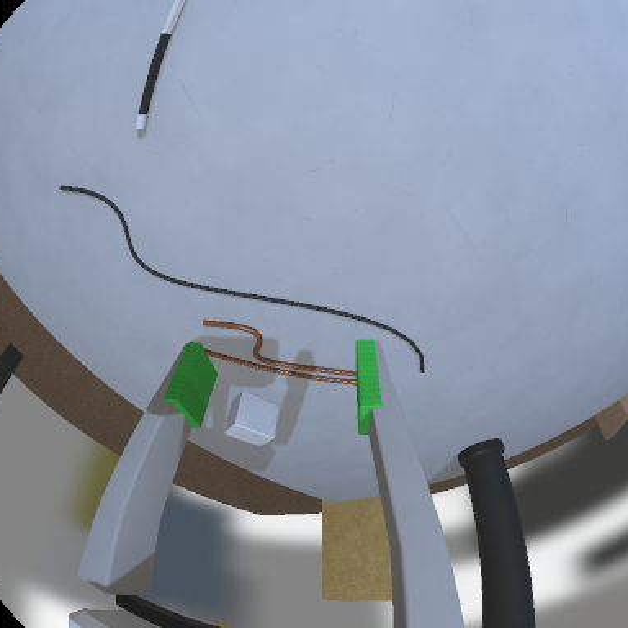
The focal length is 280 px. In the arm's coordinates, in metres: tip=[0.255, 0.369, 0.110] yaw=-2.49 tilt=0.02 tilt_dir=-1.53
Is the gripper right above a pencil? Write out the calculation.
Pencil: pixel (157, 64)
Going straight down, the gripper lands at: (296, 268)
Offset right in the picture: about -0.069 m
Offset up in the picture: about 0.152 m
Picture right, in the arm's axes = (cos(yaw), sin(yaw)) = (cos(-2.49), sin(-2.49)) = (-0.795, -0.606)
Picture up, in the arm's axes = (-sin(yaw), cos(yaw)) = (0.606, -0.795)
Move = offset right * picture right + offset up * picture up = -0.069 * (-0.795, -0.606) + 0.152 * (0.606, -0.795) = (0.147, -0.079) m
Goal = tip + move = (0.255, 0.369) + (0.147, -0.079) = (0.402, 0.290) m
Length of the move = sqrt(0.147^2 + (-0.079)^2) = 0.167 m
Lined up (within 0.02 m)? 0.167 >= 0.02, so no
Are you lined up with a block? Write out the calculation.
Block: pixel (252, 419)
Going straight down, the gripper lands at: (296, 268)
Offset right in the picture: about -0.065 m
Offset up in the picture: about -0.150 m
Picture right, in the arm's axes = (cos(yaw), sin(yaw)) = (cos(-2.49), sin(-2.49)) = (-0.795, -0.606)
Picture up, in the arm's axes = (-sin(yaw), cos(yaw)) = (0.606, -0.795)
Move = offset right * picture right + offset up * picture up = -0.065 * (-0.795, -0.606) + (-0.150) * (0.606, -0.795) = (-0.039, 0.159) m
Goal = tip + move = (0.255, 0.369) + (-0.039, 0.159) = (0.216, 0.528) m
Length of the move = sqrt((-0.039)^2 + 0.159^2) = 0.164 m
Lined up (within 0.02 m)? 0.164 >= 0.02, so no
